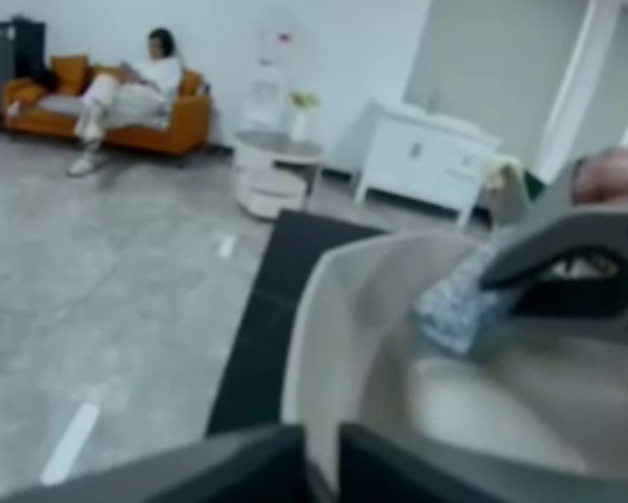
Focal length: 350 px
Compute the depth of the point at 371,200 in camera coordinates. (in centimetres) Roughly 274.0 cm.
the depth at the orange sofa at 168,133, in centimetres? Somewhere near 226.1 cm.
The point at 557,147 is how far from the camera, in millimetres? 2710 mm.
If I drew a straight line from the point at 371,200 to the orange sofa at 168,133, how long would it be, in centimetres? About 160.8 cm, straight-line.
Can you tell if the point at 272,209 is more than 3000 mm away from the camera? no
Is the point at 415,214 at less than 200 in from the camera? yes
